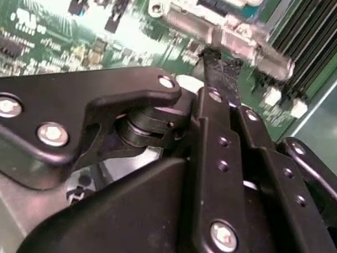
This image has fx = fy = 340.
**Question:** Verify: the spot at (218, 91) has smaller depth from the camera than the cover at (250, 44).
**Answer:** yes

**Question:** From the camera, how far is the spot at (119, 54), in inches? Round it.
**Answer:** 8 inches

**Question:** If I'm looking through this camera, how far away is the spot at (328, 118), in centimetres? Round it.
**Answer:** 20 centimetres

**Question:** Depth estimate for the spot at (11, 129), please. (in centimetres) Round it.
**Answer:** 7 centimetres

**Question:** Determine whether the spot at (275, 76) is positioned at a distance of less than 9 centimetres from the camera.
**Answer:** no

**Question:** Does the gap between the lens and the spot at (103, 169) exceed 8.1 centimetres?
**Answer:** yes

